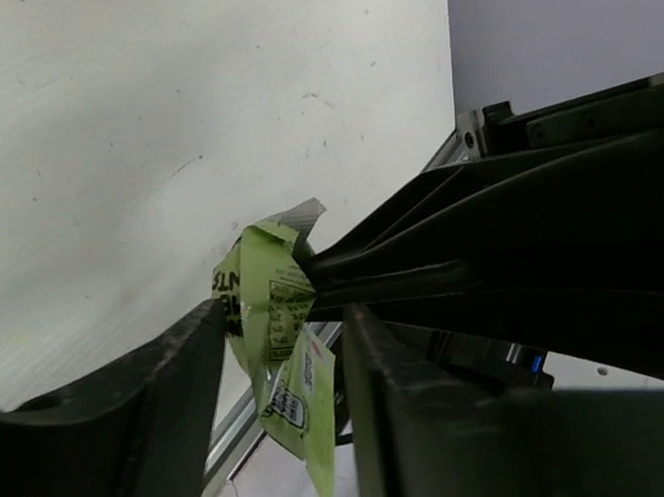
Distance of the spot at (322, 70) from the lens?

approximately 33.7 cm

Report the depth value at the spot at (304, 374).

approximately 17.2 cm

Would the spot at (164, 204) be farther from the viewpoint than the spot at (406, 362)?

yes

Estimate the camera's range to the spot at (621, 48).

approximately 49.3 cm

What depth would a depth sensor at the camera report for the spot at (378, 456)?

approximately 8.8 cm

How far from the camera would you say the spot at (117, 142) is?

approximately 21.8 cm

